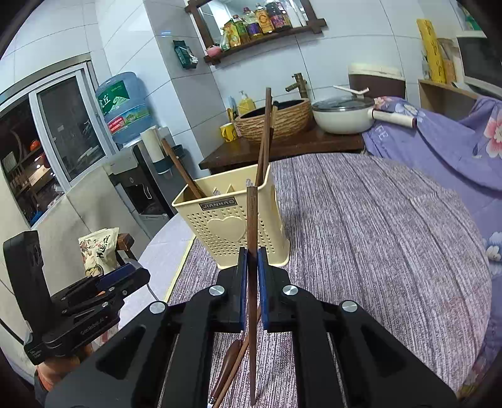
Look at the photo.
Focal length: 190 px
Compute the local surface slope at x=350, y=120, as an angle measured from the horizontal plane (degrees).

80°.

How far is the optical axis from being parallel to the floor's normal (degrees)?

58°.

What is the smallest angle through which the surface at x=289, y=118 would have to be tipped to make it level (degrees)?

81°.

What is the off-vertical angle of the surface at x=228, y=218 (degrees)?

2°.

